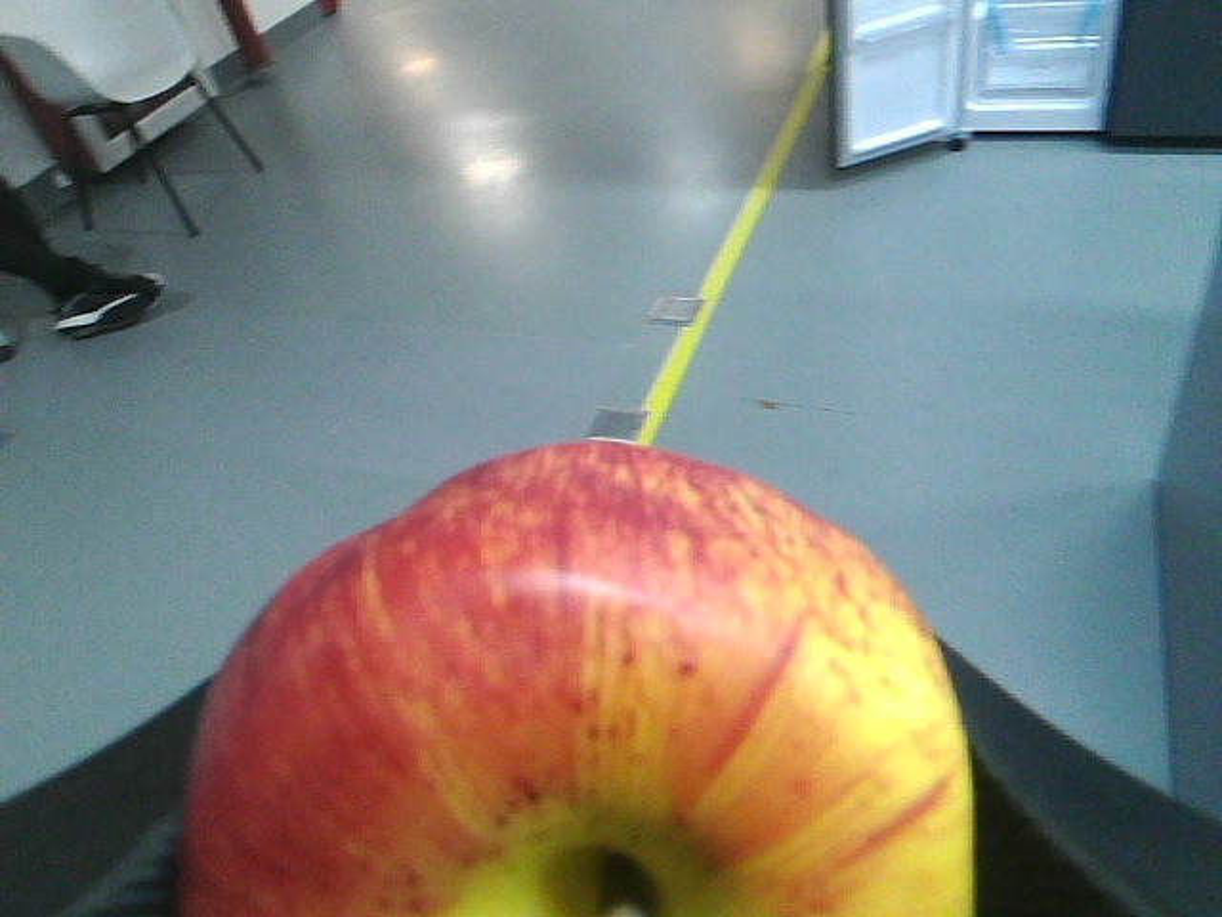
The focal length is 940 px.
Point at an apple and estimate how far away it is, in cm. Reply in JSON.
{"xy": [604, 682], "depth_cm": 7.5}
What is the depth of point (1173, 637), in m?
1.388
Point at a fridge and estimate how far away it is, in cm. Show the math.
Pixel: (927, 71)
Edges: (833, 84), (1108, 84)
Size in pixels = 1108 - 833 = 275 px
True size ≈ 75.2 cm
Distance from the camera = focal length * true size / size in pixels = 940 * 75.2 / 275 = 257.0 cm
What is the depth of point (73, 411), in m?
2.505
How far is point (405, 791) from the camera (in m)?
0.074
